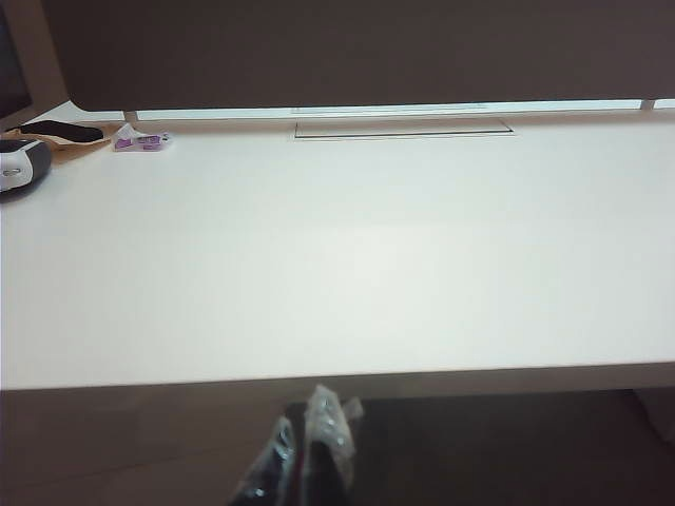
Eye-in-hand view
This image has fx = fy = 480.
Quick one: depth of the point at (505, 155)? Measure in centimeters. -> about 70.4cm
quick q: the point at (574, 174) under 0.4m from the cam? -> no
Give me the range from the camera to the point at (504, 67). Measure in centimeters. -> about 87.8cm
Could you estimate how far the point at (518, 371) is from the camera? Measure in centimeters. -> about 31.9cm
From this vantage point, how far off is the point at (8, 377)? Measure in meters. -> about 0.315m
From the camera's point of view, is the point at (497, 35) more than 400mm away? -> yes
